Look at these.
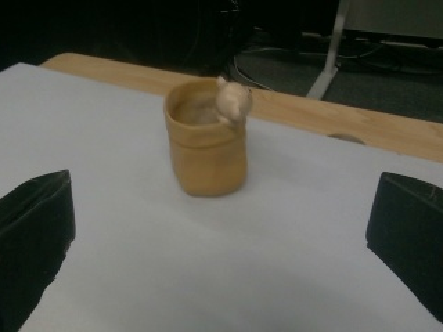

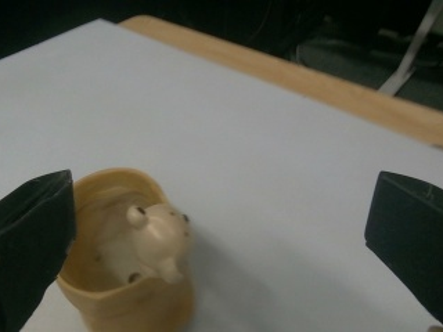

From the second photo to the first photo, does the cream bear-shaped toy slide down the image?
no
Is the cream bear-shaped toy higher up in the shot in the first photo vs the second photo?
yes
